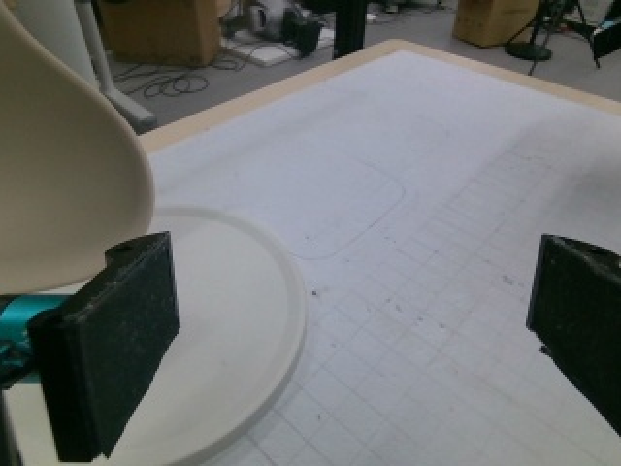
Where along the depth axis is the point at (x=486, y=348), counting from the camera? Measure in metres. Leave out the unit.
0.271
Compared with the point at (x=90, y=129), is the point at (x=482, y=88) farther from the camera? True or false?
true
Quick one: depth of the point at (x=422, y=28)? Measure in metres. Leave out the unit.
2.965
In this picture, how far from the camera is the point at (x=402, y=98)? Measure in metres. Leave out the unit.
0.553
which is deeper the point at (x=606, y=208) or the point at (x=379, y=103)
point at (x=379, y=103)
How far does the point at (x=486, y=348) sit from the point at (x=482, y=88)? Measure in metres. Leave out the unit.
0.441
